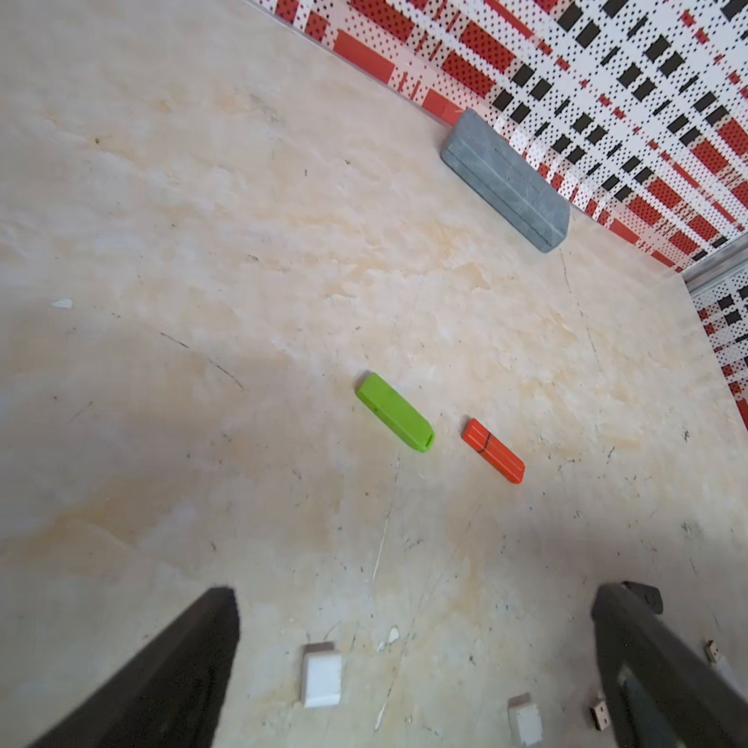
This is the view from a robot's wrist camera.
To bring the tool in line with the white cover at [323, 677], nudge it left.
From the viewpoint of this photo, the white cover at [323, 677] is 191 millimeters away.
